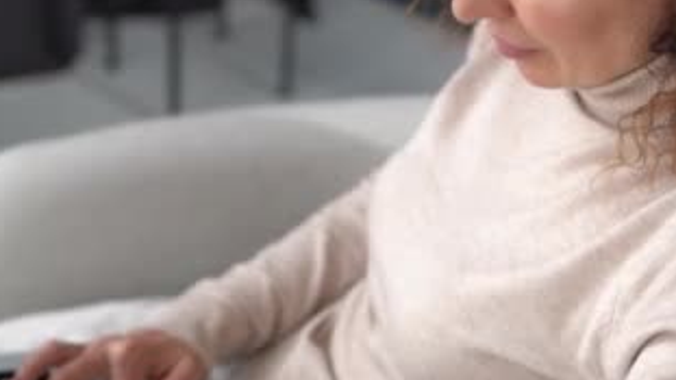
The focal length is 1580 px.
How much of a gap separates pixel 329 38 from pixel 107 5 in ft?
1.45

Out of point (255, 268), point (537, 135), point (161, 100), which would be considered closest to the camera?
point (537, 135)

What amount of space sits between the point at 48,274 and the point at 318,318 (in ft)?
0.96

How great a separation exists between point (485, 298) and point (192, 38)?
2182 mm

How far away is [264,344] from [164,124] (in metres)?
0.27

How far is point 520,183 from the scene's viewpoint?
1.07 meters

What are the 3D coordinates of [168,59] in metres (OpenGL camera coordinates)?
(-0.31, 0.24, -2.94)

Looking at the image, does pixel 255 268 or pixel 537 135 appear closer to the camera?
pixel 537 135

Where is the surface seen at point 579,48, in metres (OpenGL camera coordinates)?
(0.14, 0.08, -0.94)

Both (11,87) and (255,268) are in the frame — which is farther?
(11,87)

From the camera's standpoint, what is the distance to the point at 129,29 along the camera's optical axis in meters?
3.16

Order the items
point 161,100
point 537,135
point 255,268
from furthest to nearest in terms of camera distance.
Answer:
point 161,100 → point 255,268 → point 537,135

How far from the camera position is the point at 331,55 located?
3117mm

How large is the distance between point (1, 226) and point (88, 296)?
0.38ft

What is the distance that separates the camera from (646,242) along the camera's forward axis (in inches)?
37.0

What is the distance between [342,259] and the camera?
1.34 meters

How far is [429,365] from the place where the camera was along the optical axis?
3.56ft

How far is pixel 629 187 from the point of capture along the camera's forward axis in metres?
0.97

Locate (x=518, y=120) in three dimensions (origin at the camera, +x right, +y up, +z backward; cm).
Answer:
(13, 5, -111)

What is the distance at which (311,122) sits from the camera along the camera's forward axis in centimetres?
152

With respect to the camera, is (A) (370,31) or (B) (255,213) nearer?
(B) (255,213)

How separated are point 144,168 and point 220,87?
60.1 inches

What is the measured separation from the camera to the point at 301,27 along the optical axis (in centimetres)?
323
